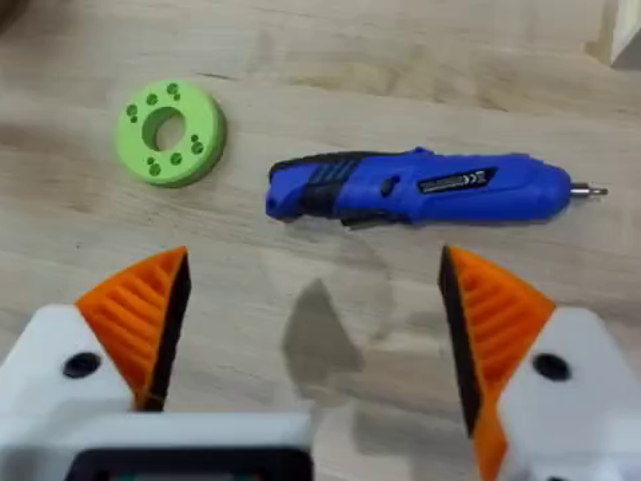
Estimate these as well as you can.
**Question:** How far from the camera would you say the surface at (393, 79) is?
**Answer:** around 38.3cm

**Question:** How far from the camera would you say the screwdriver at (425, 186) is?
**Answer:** around 32.2cm

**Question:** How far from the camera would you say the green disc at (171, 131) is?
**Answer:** around 40.3cm

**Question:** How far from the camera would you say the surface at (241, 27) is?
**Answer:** around 41.2cm

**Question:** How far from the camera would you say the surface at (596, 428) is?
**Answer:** around 10.6cm

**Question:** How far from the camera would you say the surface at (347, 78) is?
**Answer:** around 38.9cm

